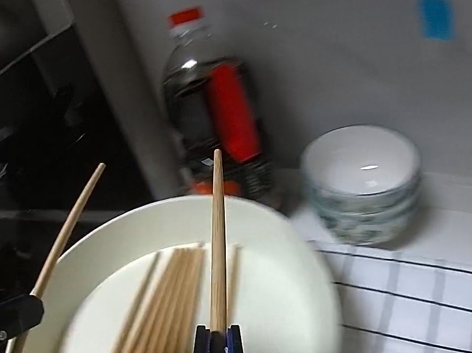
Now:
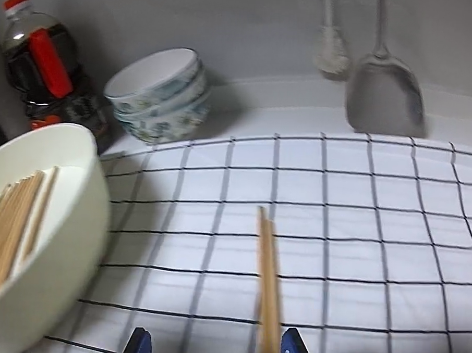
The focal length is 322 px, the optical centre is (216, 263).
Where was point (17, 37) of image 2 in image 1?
[186, 65]
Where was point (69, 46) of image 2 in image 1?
[250, 91]
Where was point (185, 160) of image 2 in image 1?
[394, 281]
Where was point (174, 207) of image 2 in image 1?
[383, 342]
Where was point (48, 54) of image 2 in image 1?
[234, 103]
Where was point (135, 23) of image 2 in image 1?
[332, 80]
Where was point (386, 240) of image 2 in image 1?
out of view
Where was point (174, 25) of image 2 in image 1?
[379, 96]
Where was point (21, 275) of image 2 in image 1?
out of view
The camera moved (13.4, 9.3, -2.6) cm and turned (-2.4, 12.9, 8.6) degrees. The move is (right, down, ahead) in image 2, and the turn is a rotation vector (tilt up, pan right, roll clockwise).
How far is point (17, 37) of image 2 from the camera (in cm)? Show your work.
Same point in image 1: (186, 65)
Lens distortion: too large to triangulate
Depth by eye ≈ 25.9 cm
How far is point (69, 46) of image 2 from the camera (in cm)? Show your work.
Same point in image 1: (250, 91)
Lens distortion: too large to triangulate
Depth by eye ≈ 30.7 cm
